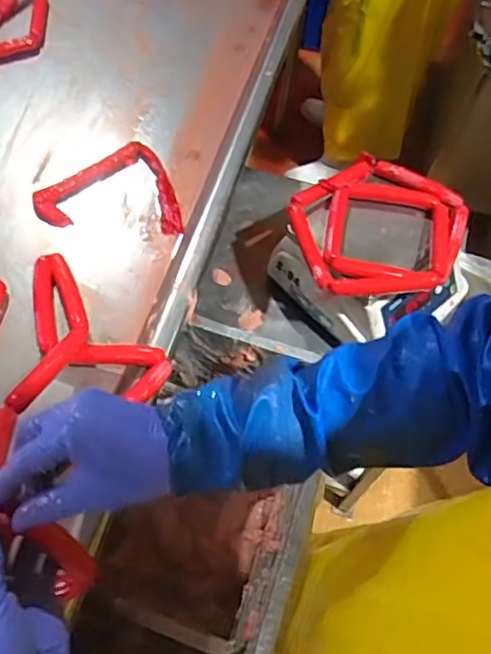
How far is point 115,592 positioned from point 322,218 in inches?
25.08

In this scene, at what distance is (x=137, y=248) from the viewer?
822 mm

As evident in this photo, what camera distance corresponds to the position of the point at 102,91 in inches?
39.42

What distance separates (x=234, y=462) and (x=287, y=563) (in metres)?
0.328

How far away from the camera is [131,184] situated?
0.878m

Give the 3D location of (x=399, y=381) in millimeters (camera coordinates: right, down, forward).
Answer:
(112, 40, 429)

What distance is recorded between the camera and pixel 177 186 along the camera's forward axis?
0.884 m

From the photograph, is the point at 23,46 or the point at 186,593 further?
the point at 23,46

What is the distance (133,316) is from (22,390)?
19.4cm

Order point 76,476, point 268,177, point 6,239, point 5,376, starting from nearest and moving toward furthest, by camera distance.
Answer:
point 76,476 → point 5,376 → point 6,239 → point 268,177

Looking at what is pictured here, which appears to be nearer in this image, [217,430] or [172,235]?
[217,430]

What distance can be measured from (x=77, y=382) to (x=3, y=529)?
29.3cm

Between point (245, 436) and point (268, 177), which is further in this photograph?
point (268, 177)

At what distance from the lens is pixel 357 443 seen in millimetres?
448

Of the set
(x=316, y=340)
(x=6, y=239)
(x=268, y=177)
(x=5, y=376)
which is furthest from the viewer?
(x=268, y=177)

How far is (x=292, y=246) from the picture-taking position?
891 millimetres

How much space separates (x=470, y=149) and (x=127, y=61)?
0.923 m

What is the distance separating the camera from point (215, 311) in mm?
961

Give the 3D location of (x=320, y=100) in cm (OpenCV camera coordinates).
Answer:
(23.9, -72.3, 186.7)

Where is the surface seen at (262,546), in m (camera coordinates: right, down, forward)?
(0.024, 0.307, 0.830)

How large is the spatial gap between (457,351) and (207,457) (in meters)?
0.190

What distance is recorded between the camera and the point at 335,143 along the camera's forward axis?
194.5cm

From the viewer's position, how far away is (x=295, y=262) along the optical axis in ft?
2.967
